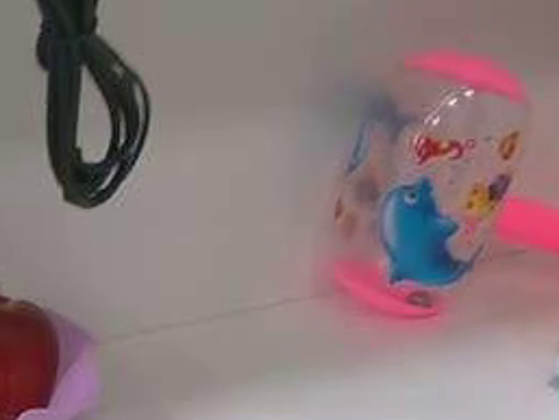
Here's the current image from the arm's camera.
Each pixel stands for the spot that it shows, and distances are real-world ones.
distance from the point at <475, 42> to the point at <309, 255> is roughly 19.7 cm
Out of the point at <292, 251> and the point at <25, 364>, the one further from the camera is the point at <292, 251>.
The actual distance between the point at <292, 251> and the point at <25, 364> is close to 26.7 cm.
